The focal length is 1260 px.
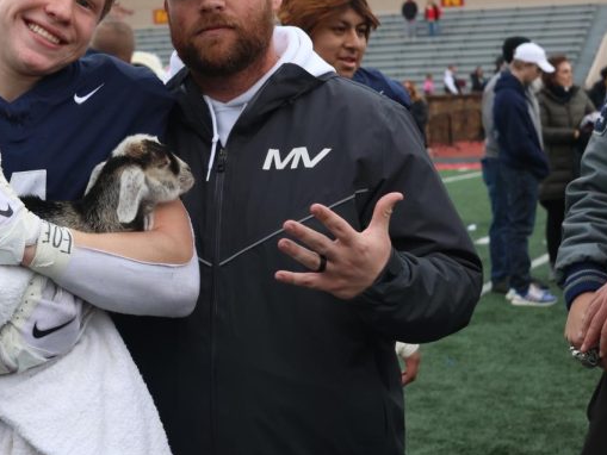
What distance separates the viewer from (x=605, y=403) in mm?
2927

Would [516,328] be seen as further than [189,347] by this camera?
Yes

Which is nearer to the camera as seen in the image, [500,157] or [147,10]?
[500,157]

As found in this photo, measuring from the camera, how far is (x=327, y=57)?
4.13 metres

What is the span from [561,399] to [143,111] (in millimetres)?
4641

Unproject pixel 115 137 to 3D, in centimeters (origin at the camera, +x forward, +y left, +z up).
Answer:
(209, 32, 15)

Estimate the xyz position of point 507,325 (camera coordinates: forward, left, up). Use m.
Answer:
(8.27, -1.29, -0.63)

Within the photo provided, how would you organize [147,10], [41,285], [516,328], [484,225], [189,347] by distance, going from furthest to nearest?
[147,10], [484,225], [516,328], [189,347], [41,285]

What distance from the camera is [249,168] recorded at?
227 cm

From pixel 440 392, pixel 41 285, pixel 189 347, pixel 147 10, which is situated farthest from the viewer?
pixel 147 10

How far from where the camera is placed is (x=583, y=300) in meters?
2.75

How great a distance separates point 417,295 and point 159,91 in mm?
572

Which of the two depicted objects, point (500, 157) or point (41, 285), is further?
point (500, 157)

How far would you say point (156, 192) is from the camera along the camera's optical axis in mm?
1985

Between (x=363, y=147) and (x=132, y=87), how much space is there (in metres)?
0.43

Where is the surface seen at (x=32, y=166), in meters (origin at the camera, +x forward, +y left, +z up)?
(2.00, 0.44, 0.10)

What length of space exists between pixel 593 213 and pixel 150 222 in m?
1.30

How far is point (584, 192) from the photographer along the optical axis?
302 cm

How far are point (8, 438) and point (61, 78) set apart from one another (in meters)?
0.61

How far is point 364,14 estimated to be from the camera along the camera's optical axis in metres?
4.20

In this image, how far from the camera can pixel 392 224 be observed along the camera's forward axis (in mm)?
2304

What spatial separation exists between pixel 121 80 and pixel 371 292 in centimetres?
56

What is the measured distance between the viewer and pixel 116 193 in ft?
6.52
